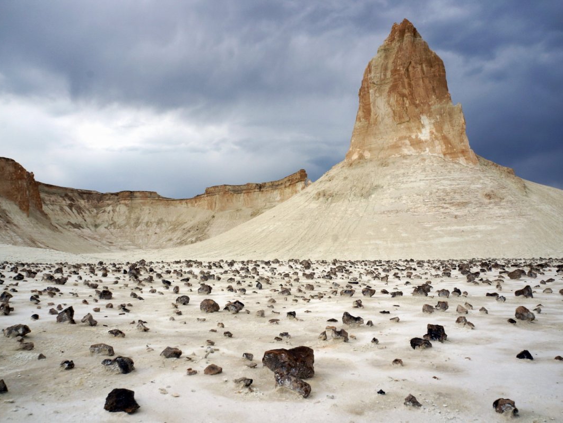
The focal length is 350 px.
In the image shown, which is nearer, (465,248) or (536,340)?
(536,340)

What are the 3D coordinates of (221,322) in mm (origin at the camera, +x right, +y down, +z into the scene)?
(-807, 1483, 4671)

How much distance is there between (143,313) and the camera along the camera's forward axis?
5.45 meters

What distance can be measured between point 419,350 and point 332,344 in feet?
2.91

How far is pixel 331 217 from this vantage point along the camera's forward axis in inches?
1453

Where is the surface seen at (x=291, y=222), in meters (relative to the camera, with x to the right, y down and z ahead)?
(1.07, 1.22, 37.29)

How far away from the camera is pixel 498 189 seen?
36.1 meters

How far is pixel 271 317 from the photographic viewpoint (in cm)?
524

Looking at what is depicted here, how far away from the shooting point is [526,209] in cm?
3375

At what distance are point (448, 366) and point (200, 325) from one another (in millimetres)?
3055

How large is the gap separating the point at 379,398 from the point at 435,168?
135 feet

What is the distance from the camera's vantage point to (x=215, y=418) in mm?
2273

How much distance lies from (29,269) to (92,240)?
2620 inches

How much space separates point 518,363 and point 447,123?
45246mm

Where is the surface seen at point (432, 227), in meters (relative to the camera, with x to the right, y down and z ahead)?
(13.75, 1.44, 32.07)

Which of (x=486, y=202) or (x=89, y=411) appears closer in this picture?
(x=89, y=411)

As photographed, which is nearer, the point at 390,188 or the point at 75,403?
the point at 75,403

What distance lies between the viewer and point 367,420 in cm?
226

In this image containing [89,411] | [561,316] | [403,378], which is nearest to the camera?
[89,411]

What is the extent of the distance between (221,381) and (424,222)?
32996mm

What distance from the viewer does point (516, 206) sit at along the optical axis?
1337 inches

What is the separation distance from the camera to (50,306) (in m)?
5.47

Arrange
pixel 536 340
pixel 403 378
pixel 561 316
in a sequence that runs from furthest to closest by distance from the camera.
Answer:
1. pixel 561 316
2. pixel 536 340
3. pixel 403 378
